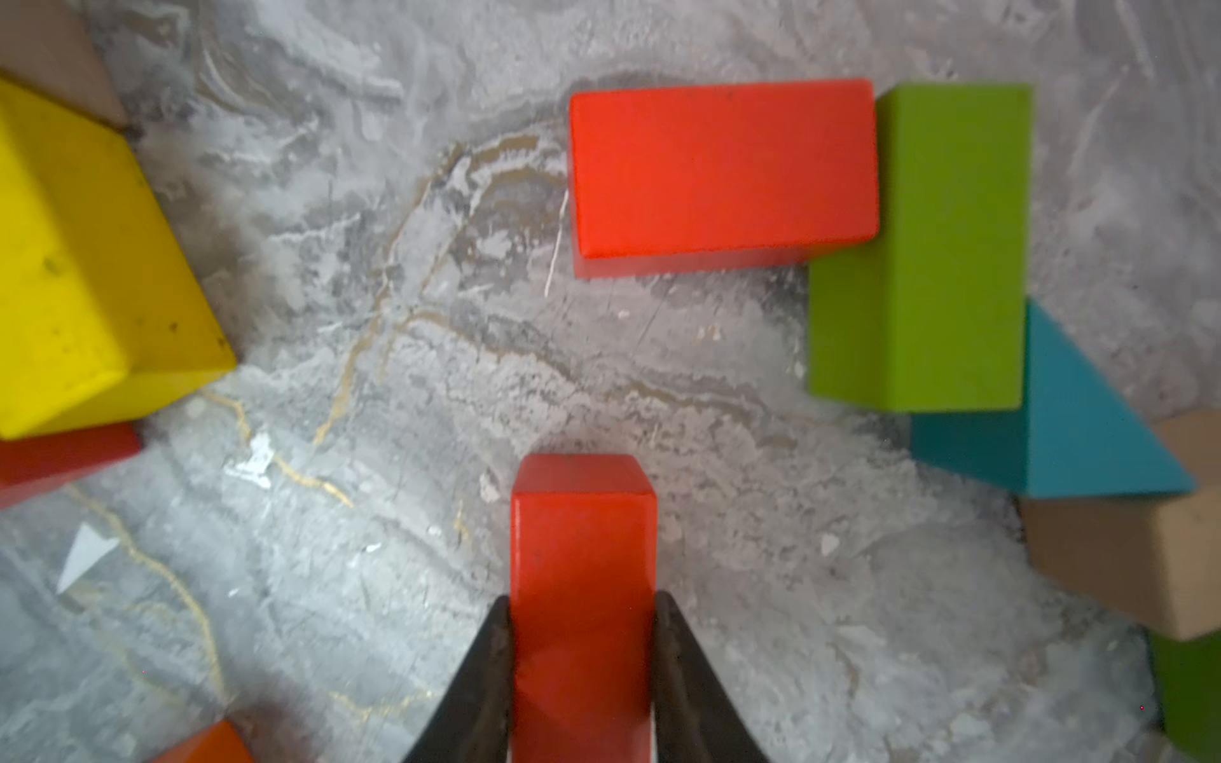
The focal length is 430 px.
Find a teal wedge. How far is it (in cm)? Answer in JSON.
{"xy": [1071, 429], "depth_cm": 8.9}
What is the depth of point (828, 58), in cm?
11.0
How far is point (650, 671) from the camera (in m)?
0.083
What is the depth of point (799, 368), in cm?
11.5
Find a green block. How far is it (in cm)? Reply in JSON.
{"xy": [926, 264], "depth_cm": 8.5}
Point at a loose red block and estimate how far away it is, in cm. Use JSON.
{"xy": [718, 172], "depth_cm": 8.2}
